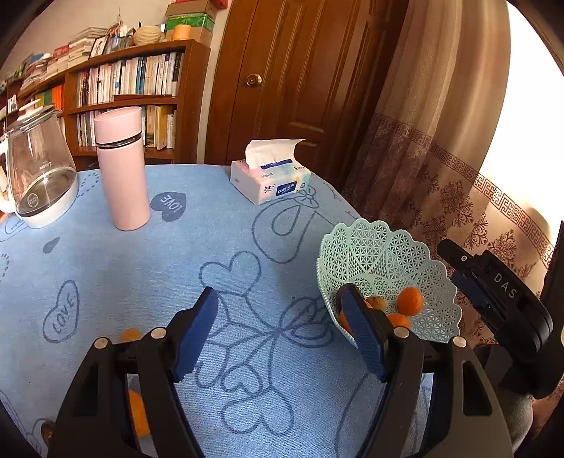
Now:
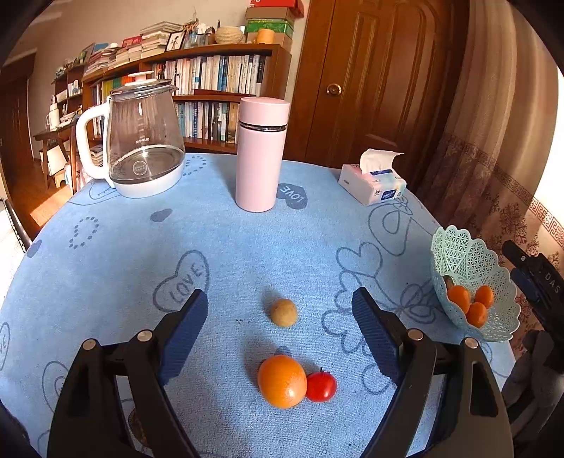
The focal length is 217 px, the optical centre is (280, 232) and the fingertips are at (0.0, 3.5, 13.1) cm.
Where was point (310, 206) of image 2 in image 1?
[186, 216]
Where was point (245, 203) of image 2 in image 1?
[118, 222]
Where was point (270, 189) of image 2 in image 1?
[138, 204]
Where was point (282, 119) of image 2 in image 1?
[135, 129]
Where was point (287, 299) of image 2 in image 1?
[140, 327]
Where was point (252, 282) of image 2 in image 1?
[112, 310]
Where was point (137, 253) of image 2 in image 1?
[31, 287]
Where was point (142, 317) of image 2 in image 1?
[36, 348]
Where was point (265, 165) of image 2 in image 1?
[125, 181]
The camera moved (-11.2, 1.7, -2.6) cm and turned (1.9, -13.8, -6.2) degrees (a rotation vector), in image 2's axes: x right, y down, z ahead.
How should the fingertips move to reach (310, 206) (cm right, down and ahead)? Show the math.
Same point in image 1: (186, 216)
Lens distortion: too large to triangulate
Estimated depth ≈ 35.5 cm
Right of the camera ≈ 5.1 cm
Down from the camera ≈ -4.2 cm
Offset = (right, down, depth) - fingertips = (5.1, -4.2, 35.5) - (0.0, 3.5, 13.1) = (5.1, -7.7, 22.4) cm
Between the fingers? no
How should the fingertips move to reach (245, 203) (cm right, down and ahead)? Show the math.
Same point in image 1: (118, 222)
Lens distortion: too large to triangulate
Estimated depth ≈ 32.0 cm
Right of the camera = (x - centre x) * depth / focal length = (245 - 280) * 32.0 / 217 = -5.2 cm
Down from the camera = (y - centre y) * depth / focal length = (203 - 232) * 32.0 / 217 = -4.3 cm
Offset = (right, down, depth) - fingertips = (-5.2, -4.3, 32.0) - (0.0, 3.5, 13.1) = (-5.2, -7.8, 18.9) cm
Between the fingers? no
